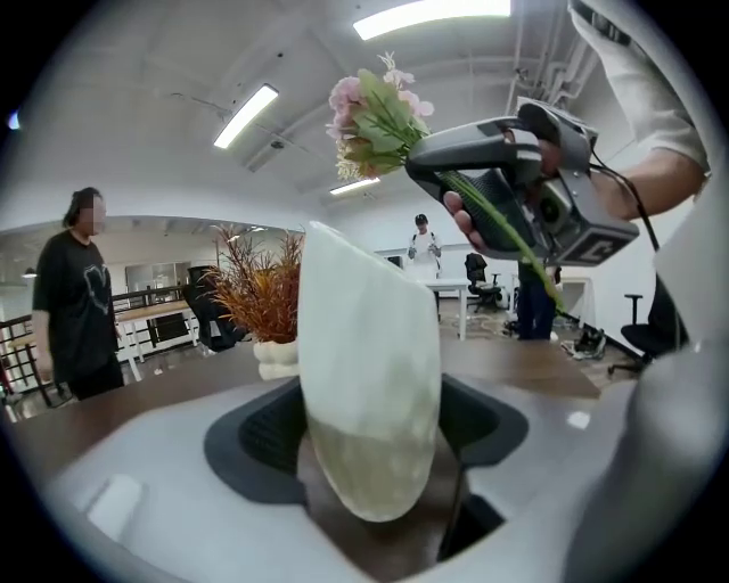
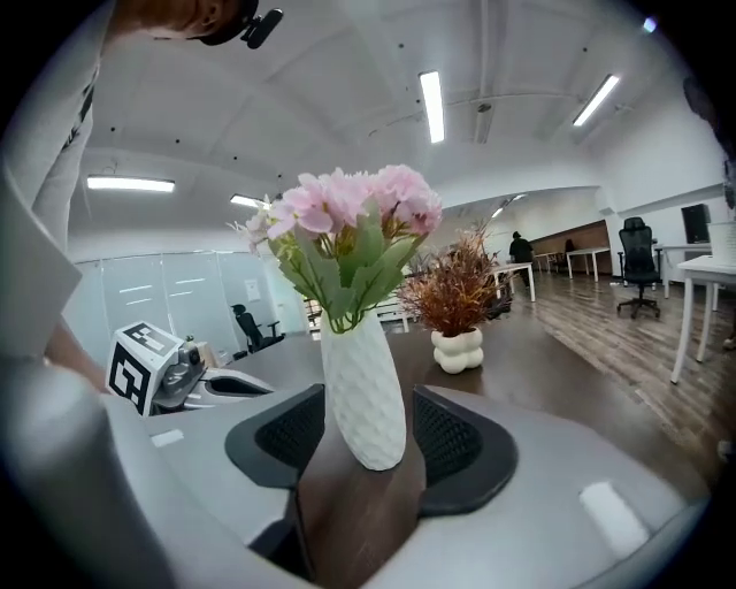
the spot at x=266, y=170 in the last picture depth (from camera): 8.5 feet.
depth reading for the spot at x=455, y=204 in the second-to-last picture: 0.4 feet.
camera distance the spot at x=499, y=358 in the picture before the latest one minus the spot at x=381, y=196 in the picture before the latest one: -13.3 feet.
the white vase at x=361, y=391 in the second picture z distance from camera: 0.5 feet.
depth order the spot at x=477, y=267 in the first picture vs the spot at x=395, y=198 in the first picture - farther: The spot at x=395, y=198 in the first picture.
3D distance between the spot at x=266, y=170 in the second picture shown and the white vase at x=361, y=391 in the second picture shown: 13.3 feet.
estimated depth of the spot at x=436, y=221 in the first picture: 12.9 feet.
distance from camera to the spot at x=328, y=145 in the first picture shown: 8.6 feet.
